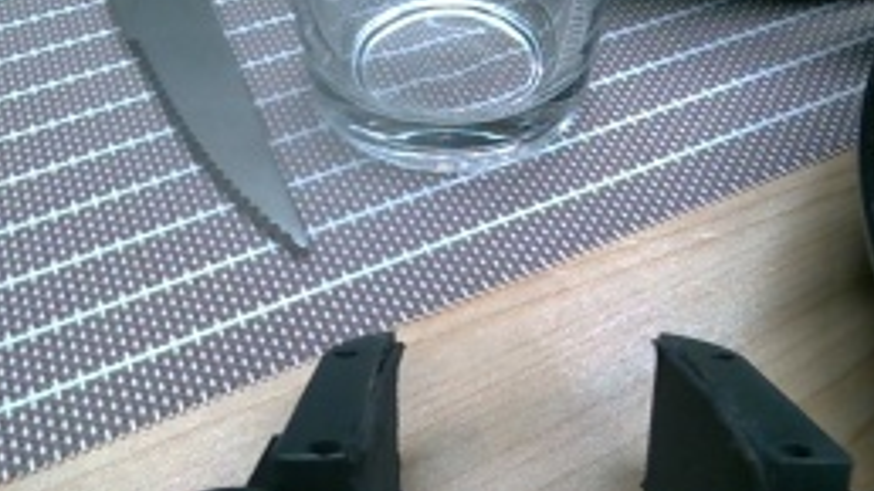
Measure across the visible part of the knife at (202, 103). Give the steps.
Physical span ≈ 1.7 cm
Opposite edges: (171, 117), (245, 84)
Span in the image = sqrt((245 - 171)^2 + (117 - 84)^2) = 81 px
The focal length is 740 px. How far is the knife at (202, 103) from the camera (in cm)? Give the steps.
Distance from the camera = focal length * physical span / span in the image = 740 * 1.7 / 81 = 15.5 cm
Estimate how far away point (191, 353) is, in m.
0.12
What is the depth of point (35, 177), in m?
0.14
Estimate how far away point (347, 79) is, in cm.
13.4
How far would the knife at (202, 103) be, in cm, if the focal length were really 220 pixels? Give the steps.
Distance from the camera = focal length * physical span / span in the image = 220 * 1.7 / 81 = 4.6 cm
